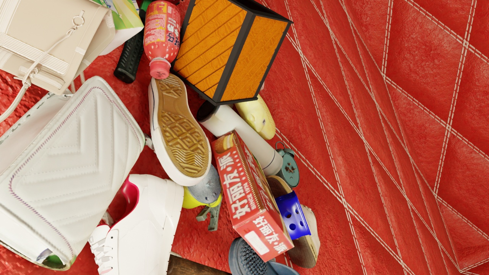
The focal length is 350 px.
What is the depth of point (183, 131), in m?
0.53
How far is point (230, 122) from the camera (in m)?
0.73
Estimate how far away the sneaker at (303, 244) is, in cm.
82.3
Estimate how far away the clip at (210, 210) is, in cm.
65.5
